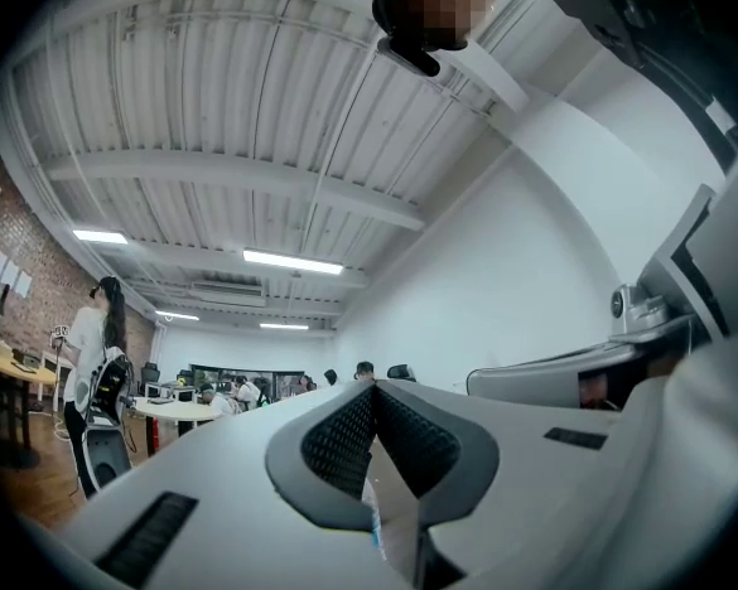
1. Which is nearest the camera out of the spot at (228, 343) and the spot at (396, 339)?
the spot at (396, 339)
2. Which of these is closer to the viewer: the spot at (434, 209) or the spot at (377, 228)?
the spot at (434, 209)
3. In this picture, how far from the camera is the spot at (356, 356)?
~422 centimetres
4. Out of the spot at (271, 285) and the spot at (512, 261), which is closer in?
the spot at (512, 261)
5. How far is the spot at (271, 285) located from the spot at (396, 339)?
~300 centimetres
